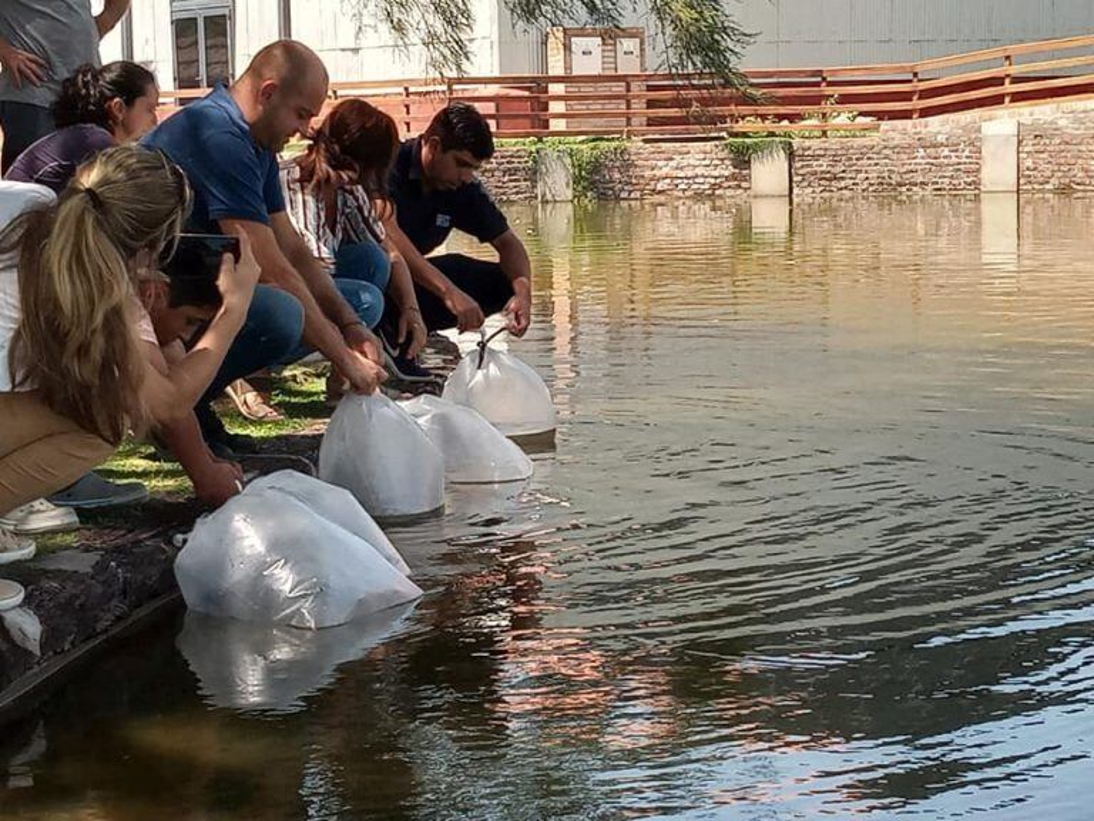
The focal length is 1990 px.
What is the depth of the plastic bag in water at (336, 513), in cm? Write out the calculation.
Opposite edges: (250, 481), (410, 571)
Real span ~ 43.0 cm
Apparent span = sqrt((410 - 250)**2 + (571 - 481)**2) = 184 px
Depth = focal length * real span / apparent span = 1990 * 43.0 / 184 = 465.1 cm
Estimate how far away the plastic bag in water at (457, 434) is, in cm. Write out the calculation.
Opposite edges: (404, 400), (506, 482)
Real span ~ 39.9 cm
Apparent span = sqrt((506 - 404)**2 + (482 - 400)**2) = 131 px
Depth = focal length * real span / apparent span = 1990 * 39.9 / 131 = 606.1 cm
